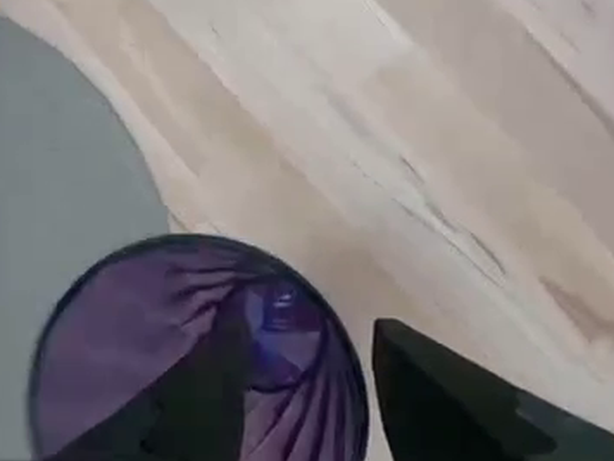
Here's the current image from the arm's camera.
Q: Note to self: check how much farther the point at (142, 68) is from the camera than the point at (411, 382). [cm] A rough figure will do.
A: Approximately 22 cm
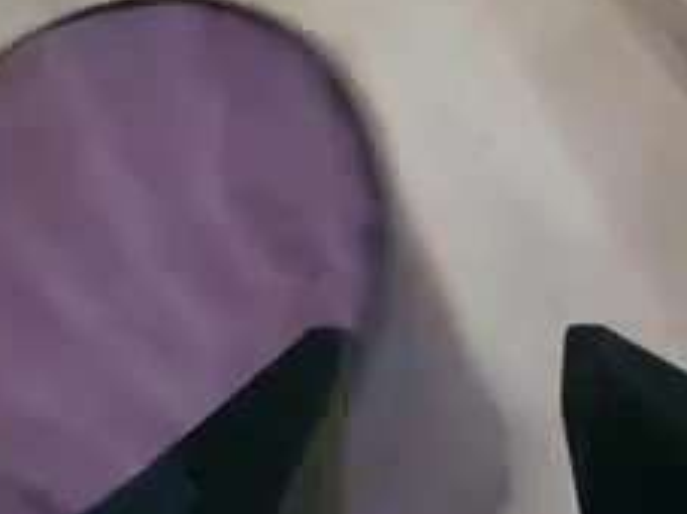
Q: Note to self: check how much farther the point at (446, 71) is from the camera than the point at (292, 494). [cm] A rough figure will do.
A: Approximately 25 cm
